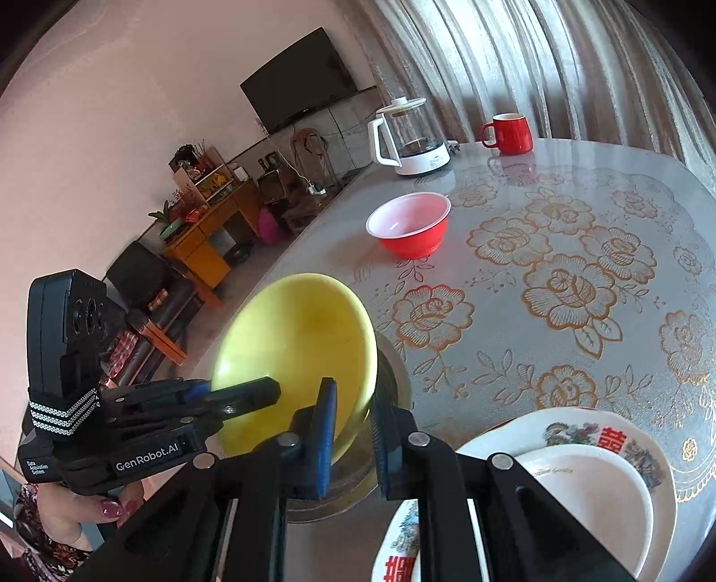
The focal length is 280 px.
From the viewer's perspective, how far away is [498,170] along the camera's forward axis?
429 mm

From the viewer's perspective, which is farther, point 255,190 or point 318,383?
point 255,190

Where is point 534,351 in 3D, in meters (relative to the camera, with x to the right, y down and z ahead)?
(0.159, 0.034, 0.199)

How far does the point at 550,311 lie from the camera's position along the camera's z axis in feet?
0.700

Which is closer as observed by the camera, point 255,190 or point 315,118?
point 315,118

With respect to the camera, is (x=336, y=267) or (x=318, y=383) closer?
(x=318, y=383)

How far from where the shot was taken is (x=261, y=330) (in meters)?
0.175

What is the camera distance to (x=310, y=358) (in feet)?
0.543

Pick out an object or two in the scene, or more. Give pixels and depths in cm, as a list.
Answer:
- table (560, 287): 22.4 cm
- yellow bowl (296, 354): 17.2 cm
- steel bowl (394, 372): 19.0 cm

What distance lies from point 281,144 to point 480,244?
7.952 ft

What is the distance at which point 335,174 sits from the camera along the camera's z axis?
6.969ft

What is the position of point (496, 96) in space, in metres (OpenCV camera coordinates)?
(0.843, -1.252, 1.058)

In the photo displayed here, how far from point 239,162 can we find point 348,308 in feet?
10.268

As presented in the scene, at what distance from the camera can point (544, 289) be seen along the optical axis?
0.232 meters

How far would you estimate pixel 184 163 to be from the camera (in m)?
2.343

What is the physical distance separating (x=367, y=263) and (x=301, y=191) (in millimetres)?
2237

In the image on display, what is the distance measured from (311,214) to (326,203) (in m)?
0.149

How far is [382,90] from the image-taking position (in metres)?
1.339
